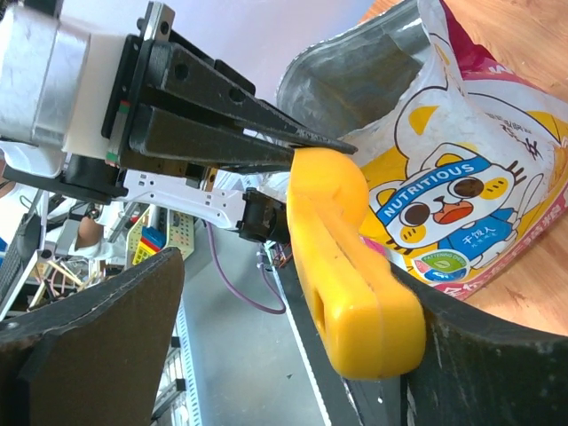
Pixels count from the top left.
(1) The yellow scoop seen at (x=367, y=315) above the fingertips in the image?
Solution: no
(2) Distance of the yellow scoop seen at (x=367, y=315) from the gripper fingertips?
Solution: 0.069 meters
